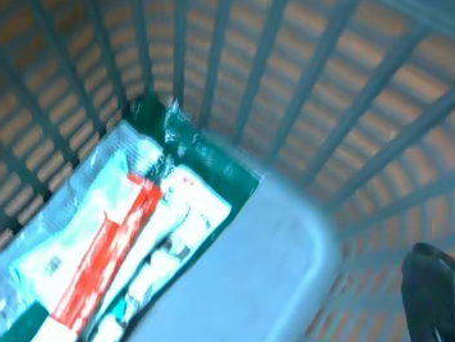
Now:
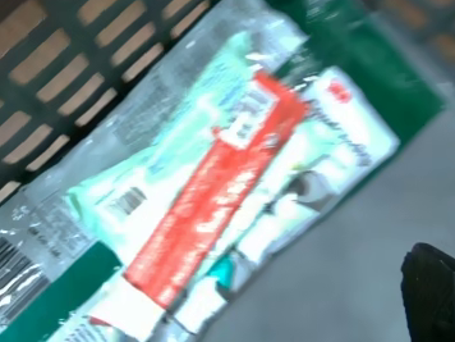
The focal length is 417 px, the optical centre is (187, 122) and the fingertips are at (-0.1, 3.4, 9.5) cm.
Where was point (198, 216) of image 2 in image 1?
[96, 269]
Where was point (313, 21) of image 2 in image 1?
[169, 139]
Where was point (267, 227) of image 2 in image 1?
[147, 274]
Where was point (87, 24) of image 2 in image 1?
[17, 156]
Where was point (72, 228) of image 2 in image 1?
[15, 294]
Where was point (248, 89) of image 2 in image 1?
[123, 184]
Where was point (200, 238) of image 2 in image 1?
[98, 284]
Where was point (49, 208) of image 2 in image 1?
out of view
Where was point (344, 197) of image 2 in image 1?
[198, 249]
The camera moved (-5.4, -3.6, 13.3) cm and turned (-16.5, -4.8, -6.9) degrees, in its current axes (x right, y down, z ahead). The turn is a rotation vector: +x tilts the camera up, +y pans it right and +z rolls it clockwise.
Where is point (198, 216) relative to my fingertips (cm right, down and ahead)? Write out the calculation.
Same point in image 1: (96, 269)
Lens distortion: small
With the camera's turn undone = (96, 269) rotated by (16.5, 4.8, 6.9) degrees = (127, 133)
Parallax in y = 133 − 216 = -83 px
Pixels from centre = 133 − 122 = 11 px
Depth = (focal length × move down − pixels from centre × move ahead) ÷ parallax = (417 × (-3.6) − 11 × 13.3) ÷ (-83) = (-1501.2 − 146.3) ÷ (-83) = -1647.5 ÷ (-83) = 19.8 cm
Right of the camera = (x − centre x) × depth ÷ focal length = (198 − 187) × 19.8 ÷ 417 = 0.5 cm
Down from the camera = (y − centre y) × depth ÷ focal length = (216 − 122) × 19.8 ÷ 417 = 4.5 cm
From the fingertips = (right, down, depth) − fingertips = (0.5, 4.5, 19.8) − (-0.1, 3.4, 9.5) = (0.6, 1.1, 10.3) cm
Between the fingers? no
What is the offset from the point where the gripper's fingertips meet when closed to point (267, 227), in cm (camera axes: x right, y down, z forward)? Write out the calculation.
Same point in image 1: (147, 274)
Lens distortion: small
With the camera's turn undone = (147, 274) rotated by (16.5, 4.8, 6.9) degrees = (174, 144)
Parallax in x = 174 − 267 = -93 px
Pixels from centre = 174 − 187 = -13 px
Depth = (focal length × move right − pixels from centre × move ahead) ÷ parallax = (417 × (-5.4) − (-13) × 13.3) ÷ (-93) = (-2251.8 − (-172.9)) ÷ (-93) = -2078.9 ÷ (-93) = 22.4 cm
Right of the camera = (x − centre x) × depth ÷ focal length = (267 − 187) × 22.4 ÷ 417 = 4.3 cm
Down from the camera = (y − centre y) × depth ÷ focal length = (227 − 122) × 22.4 ÷ 417 = 5.6 cm
From the fingertips = (right, down, depth) − fingertips = (4.3, 5.6, 22.4) − (-0.1, 3.4, 9.5) = (4.4, 2.2, 12.9) cm
Between the fingers? no
